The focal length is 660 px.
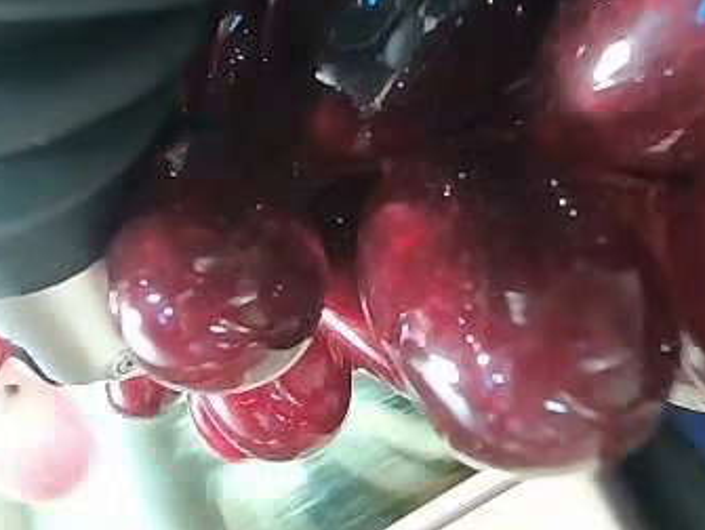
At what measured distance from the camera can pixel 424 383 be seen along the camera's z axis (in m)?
0.064

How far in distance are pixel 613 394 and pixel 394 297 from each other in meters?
0.022

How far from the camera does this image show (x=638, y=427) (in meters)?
0.060

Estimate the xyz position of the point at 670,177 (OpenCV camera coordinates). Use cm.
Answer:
(3.1, -0.8, 6.5)

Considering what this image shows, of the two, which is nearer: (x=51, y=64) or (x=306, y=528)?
(x=51, y=64)

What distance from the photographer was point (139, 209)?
0.066 m

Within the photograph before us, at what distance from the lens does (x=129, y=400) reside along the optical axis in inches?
4.45

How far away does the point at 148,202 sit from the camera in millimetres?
66

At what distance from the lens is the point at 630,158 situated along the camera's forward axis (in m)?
0.064

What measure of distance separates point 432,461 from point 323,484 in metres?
0.062

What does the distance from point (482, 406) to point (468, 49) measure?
0.115ft

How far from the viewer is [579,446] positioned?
0.195ft

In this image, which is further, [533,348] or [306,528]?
[306,528]

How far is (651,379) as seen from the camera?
5.9 centimetres

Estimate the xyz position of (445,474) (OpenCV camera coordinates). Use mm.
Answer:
(45, 104, 324)

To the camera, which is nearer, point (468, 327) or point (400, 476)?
point (468, 327)

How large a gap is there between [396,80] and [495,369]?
0.031 metres

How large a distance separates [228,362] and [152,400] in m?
0.054

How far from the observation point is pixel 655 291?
61 millimetres

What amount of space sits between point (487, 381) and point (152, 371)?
0.110ft

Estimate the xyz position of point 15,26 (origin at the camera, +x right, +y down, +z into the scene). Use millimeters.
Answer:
(-23, -17, 50)
